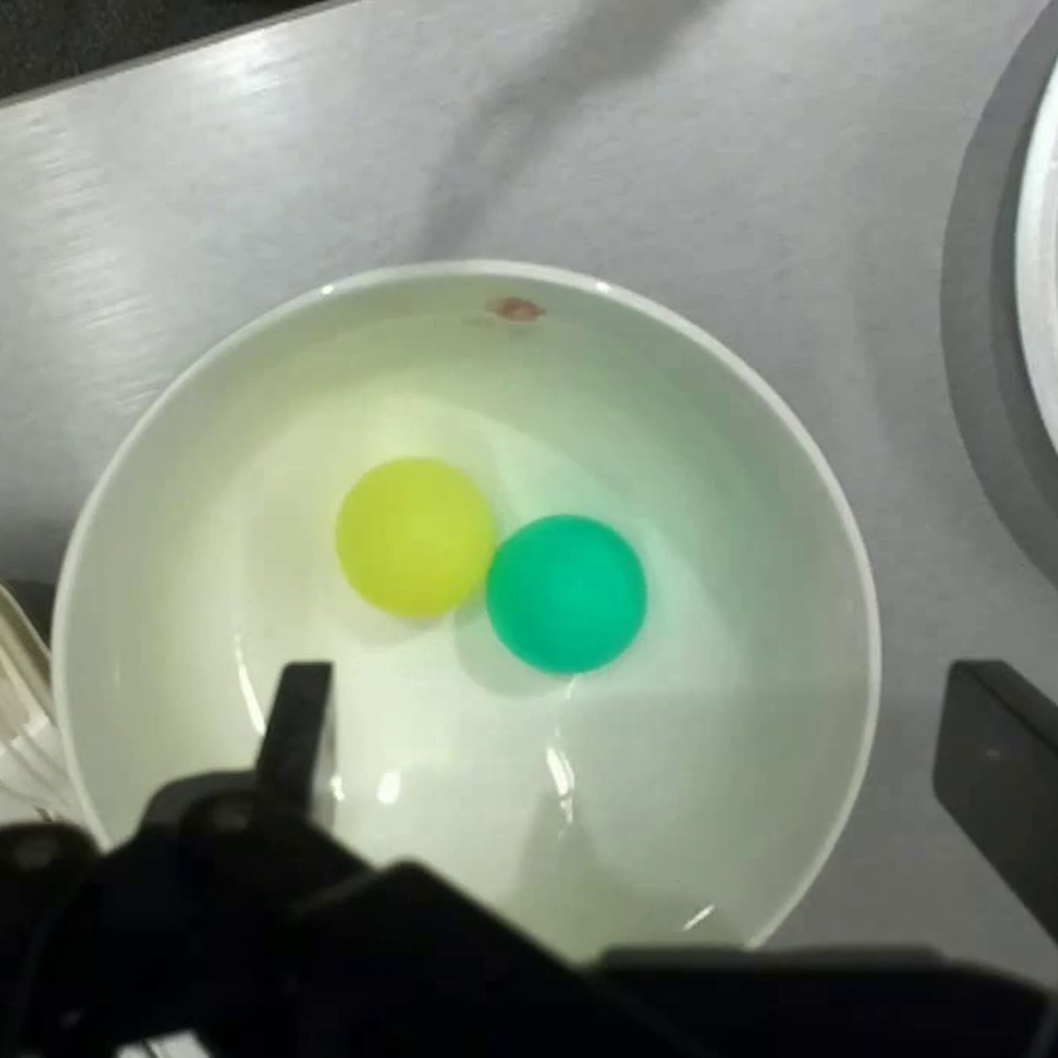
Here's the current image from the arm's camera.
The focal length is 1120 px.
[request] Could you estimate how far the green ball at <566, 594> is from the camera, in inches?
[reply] Roughly 10.6 inches from the viewpoint.
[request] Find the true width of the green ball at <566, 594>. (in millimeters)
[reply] roughly 39 millimeters
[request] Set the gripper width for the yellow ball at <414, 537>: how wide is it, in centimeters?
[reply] That'd be about 3.9 centimeters.
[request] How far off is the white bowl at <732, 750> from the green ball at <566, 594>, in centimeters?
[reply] 5.6 centimeters or so.
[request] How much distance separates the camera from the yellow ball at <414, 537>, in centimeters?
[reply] It's about 27.3 centimeters away.
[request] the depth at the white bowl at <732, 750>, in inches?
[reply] 10.8 inches, roughly.
